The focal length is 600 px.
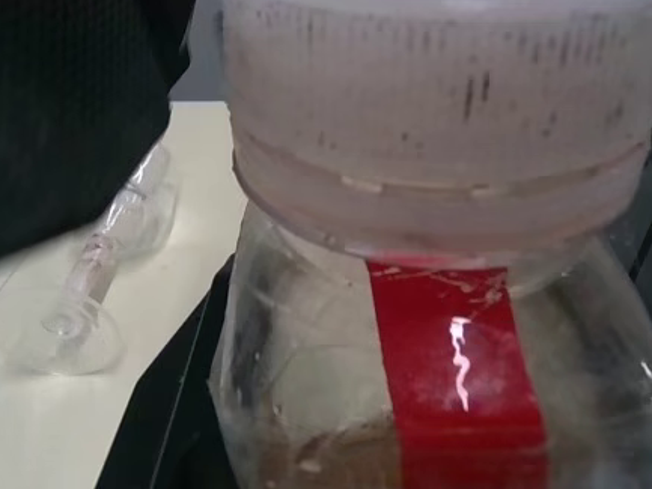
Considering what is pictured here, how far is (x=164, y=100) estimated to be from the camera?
0.07m

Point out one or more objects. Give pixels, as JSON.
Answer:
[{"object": "wine glass", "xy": [89, 291]}]

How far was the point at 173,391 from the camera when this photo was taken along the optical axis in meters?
0.07

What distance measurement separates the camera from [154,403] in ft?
0.22

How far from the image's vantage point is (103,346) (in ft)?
1.17

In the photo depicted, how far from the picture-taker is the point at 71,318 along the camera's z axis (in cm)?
37.4

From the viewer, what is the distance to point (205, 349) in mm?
71

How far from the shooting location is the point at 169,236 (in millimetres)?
433

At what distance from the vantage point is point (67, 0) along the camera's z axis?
59 millimetres
